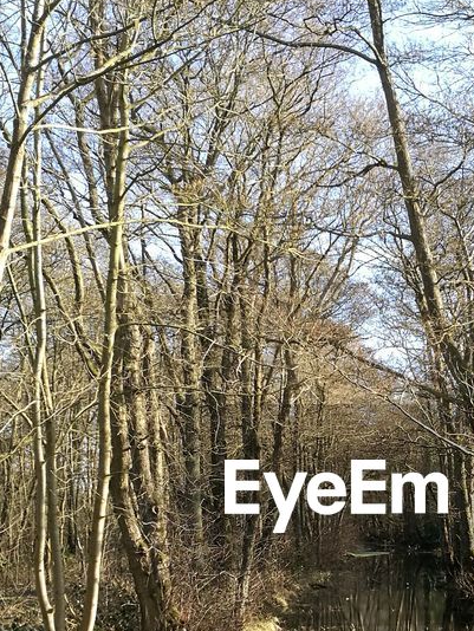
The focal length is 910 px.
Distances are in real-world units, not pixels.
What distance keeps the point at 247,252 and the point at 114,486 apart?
406 centimetres

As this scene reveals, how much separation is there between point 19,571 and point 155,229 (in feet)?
25.9

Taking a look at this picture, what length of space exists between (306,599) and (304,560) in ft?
14.2

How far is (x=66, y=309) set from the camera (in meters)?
11.2

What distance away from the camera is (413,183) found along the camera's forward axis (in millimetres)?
11743

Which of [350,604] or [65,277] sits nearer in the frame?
[65,277]

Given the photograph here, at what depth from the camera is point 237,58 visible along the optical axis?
13.9 m

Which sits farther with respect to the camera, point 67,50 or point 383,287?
point 383,287

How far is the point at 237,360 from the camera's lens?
16724 mm

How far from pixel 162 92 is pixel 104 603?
7.34 m

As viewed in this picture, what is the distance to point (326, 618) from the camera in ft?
62.0

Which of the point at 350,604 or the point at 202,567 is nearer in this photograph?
the point at 202,567

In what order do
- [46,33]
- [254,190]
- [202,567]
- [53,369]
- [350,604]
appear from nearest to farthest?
[46,33], [53,369], [202,567], [254,190], [350,604]

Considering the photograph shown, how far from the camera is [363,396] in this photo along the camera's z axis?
27.3 metres

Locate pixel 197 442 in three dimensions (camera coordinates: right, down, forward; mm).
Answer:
(-642, 2101, 14951)

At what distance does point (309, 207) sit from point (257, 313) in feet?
13.1

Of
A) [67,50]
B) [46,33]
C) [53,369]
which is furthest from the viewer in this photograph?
[53,369]

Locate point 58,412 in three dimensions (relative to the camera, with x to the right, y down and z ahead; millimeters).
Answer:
(-1534, 866, 8045)

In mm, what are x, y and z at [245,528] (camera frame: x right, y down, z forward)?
(123, 3702, 15501)

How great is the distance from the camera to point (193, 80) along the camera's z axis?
1344cm

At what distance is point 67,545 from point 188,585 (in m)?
7.42

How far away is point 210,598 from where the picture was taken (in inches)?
541

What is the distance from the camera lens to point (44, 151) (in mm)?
11954
